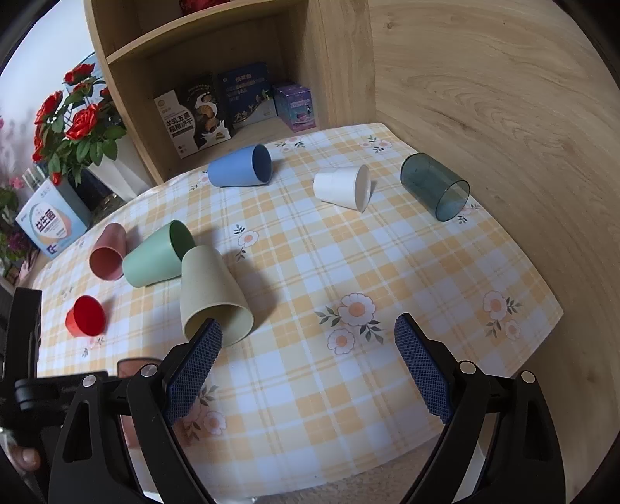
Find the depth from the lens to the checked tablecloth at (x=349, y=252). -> Approximately 29.3 centimetres
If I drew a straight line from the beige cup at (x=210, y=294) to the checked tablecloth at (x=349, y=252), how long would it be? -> Approximately 17.0 centimetres
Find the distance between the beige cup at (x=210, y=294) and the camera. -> Approximately 20.2 centimetres
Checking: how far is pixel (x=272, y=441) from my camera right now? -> Approximately 17.3 centimetres
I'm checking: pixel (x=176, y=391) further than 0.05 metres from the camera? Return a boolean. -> True
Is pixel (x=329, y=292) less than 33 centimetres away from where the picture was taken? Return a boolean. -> True
